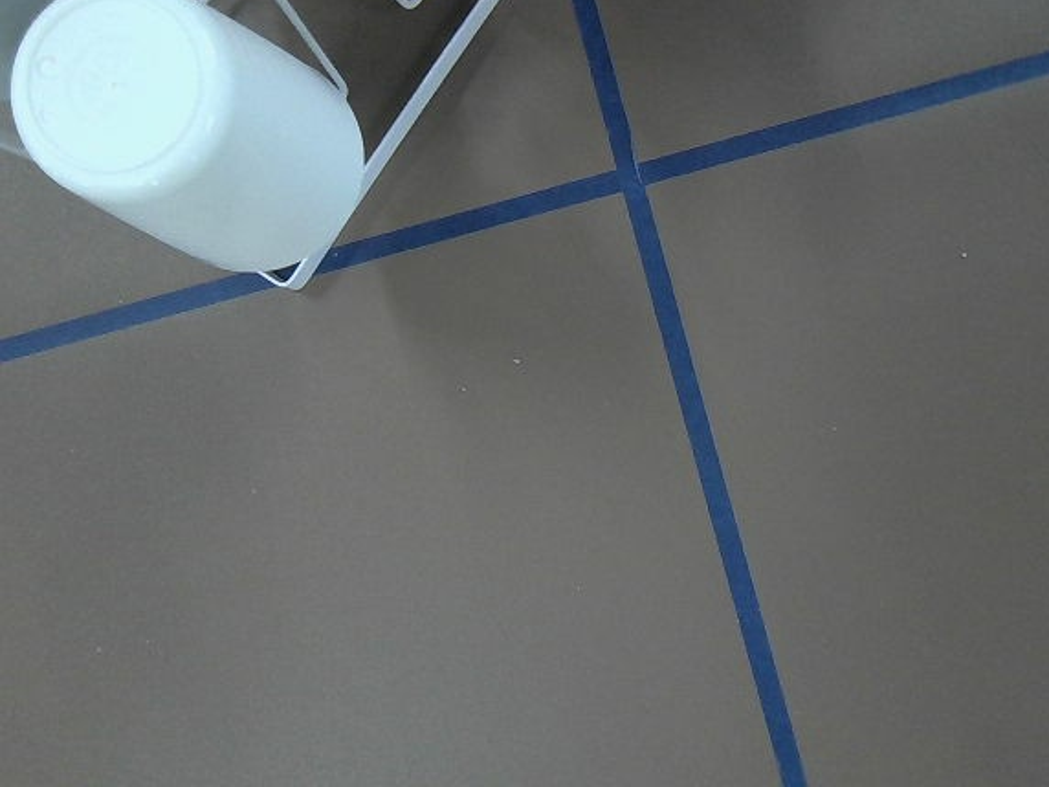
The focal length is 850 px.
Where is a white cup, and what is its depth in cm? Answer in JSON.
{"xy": [156, 109], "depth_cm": 21.1}
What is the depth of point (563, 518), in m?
0.362
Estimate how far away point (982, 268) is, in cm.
35.6
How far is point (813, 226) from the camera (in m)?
0.360
